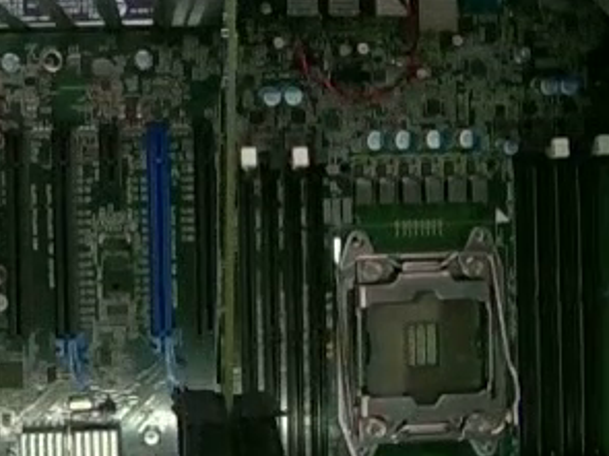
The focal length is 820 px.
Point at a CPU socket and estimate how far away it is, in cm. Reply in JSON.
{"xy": [428, 376], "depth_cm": 36.0}
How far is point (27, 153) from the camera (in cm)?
35.6
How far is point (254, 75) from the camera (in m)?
0.36
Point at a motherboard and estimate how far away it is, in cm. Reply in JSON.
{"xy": [333, 201], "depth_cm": 36.1}
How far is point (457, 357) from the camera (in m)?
0.36
